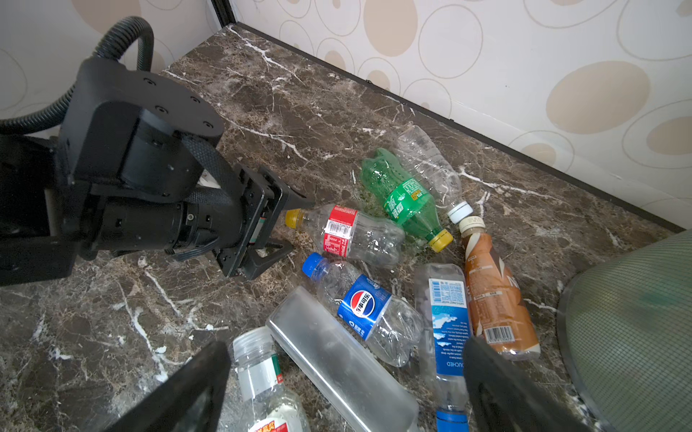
How far does the Pepsi bottle at pixel [367, 310] lie from the point of view of this shot? Measure in inches.
Answer: From the lens, the Pepsi bottle at pixel [367, 310] is about 10.4 inches away.
Depth ordering question: the surface at [340, 162] in front of the brown bottle at pixel [494, 295] relative to the camera? Reply YES or NO.
Answer: NO
Is the distance from the camera to the blue-label bottle at pixel [443, 325] smaller than the distance from the camera to the green bottle at pixel [404, 198]? Reply YES or NO.
Answer: YES
What distance is the red-label bottle at pixel [356, 236] from the camera at? Measure in inches.
Answer: From the lens, the red-label bottle at pixel [356, 236] is about 11.9 inches away.
Which of the surface at [248, 328] and the surface at [460, 318] is at the greater distance from the camera?
Answer: From the camera's viewpoint, the farther of the surface at [248, 328] and the surface at [460, 318] is the surface at [248, 328].
Measure the straight-line distance from the red-label bottle at pixel [356, 236] to the green bottle at pixel [404, 198]. Measure in inches.
Answer: Measured point to point, the red-label bottle at pixel [356, 236] and the green bottle at pixel [404, 198] are 3.2 inches apart.
How far would I have to move to get from the blue-label bottle at pixel [443, 325] to the Pepsi bottle at pixel [367, 310] in a straight line? Measure in inches.
Answer: The estimated distance from the Pepsi bottle at pixel [367, 310] to the blue-label bottle at pixel [443, 325] is 3.3 inches.
